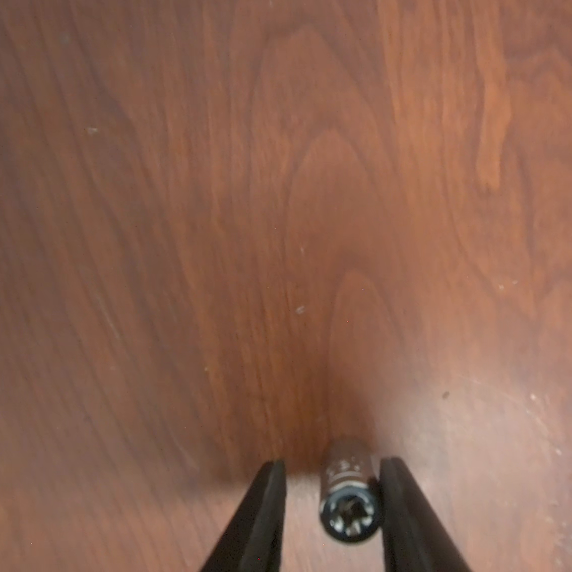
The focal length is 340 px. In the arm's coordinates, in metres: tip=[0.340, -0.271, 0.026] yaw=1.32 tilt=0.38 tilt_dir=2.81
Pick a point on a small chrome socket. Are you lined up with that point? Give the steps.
Small chrome socket: pixel (352, 506)
Going straight down, the gripper lands at: (336, 469)
Gap right in the picture ≈ 0.003 m
Gap up in the picture ≈ -0.003 m
Picture right, in the arm's axes = (cos(yaw), sin(yaw)) = (cos(1.32), sin(1.32)) = (0.248, 0.969)
Picture up, in the arm's axes = (-sin(yaw), cos(yaw)) = (-0.969, 0.248)
Move = gap right × picture right + gap up × picture up = 0.003 × (0.248, 0.969) + (-0.003) × (-0.969, 0.248) = (0.004, 0.002) m
Goal = tip + move = (0.340, -0.271) + (0.004, 0.002) = (0.344, -0.269) m
Distance to move = √(0.004² + 0.002²) = 0.004 m
Lined up (within 0.02 m)? 0.004 < 0.02, so yes
